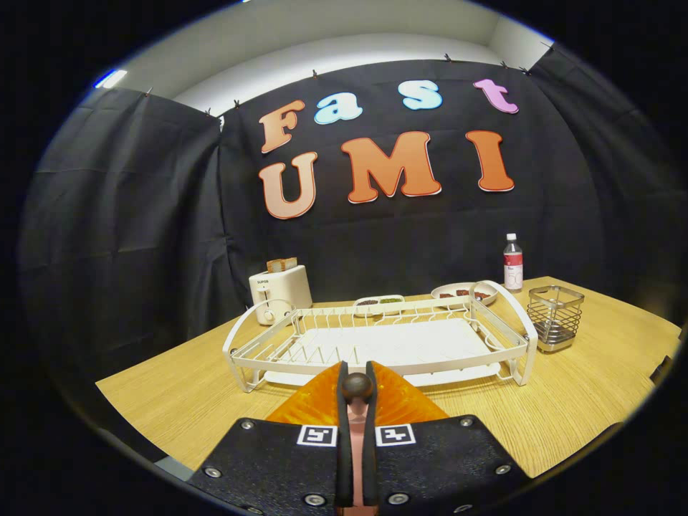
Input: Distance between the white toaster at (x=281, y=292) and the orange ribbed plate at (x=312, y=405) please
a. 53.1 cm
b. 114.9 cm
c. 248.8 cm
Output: a
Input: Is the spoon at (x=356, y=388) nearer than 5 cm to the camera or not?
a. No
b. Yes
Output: a
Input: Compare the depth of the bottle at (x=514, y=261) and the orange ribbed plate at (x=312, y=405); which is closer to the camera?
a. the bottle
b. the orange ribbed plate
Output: b
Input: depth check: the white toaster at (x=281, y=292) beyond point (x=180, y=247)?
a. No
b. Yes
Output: a
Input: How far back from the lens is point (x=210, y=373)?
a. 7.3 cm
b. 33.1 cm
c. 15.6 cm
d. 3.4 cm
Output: b
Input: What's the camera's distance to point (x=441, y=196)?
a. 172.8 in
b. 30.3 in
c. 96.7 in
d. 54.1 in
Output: b
